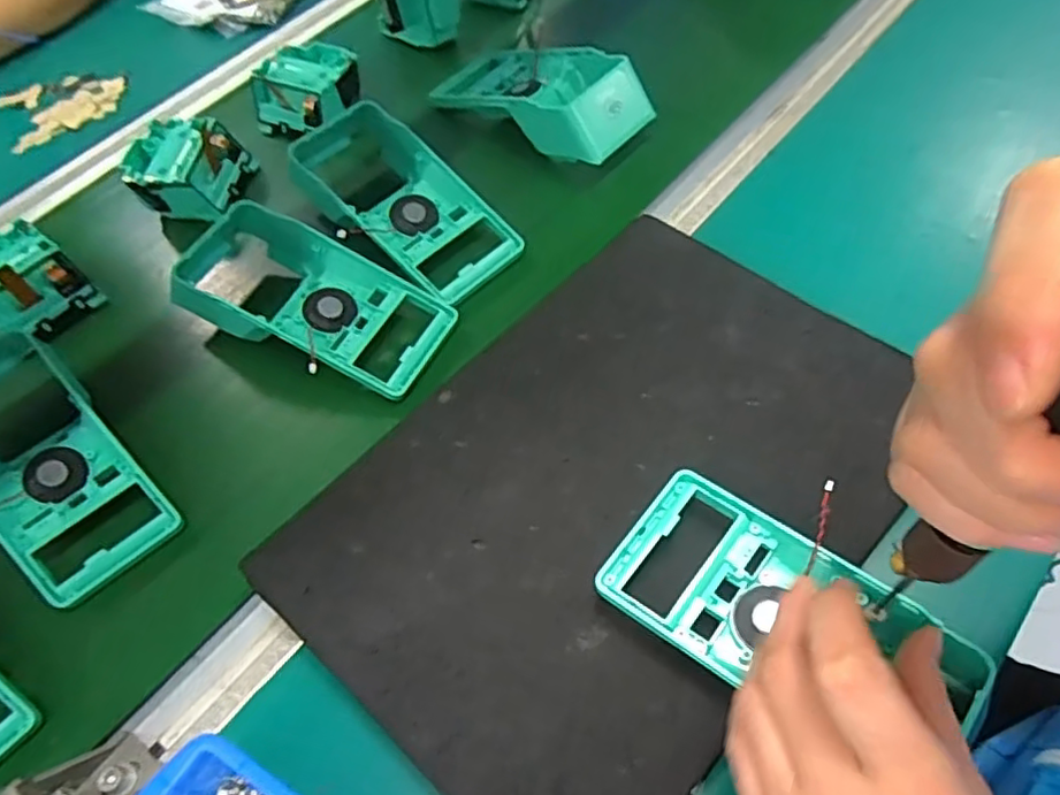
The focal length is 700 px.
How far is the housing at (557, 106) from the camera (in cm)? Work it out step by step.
Opposite edges: (453, 76), (650, 123)
Physical size ~ 16.2 cm
Apparent size = sqrt((650 - 453)**2 + (123 - 76)**2) = 203 px
Depth = focal length * physical size / apparent size = 700 * 16.2 / 203 = 55.9 cm
